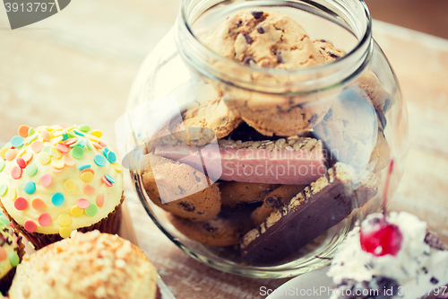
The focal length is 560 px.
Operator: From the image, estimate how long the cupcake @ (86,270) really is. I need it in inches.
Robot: 2.9
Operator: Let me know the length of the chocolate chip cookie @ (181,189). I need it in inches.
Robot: 2.0
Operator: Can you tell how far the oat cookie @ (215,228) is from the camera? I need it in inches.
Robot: 14.3
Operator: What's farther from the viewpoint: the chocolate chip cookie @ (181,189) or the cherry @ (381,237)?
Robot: chocolate chip cookie
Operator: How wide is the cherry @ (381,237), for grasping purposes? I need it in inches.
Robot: 0.8
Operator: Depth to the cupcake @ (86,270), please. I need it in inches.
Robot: 11.5
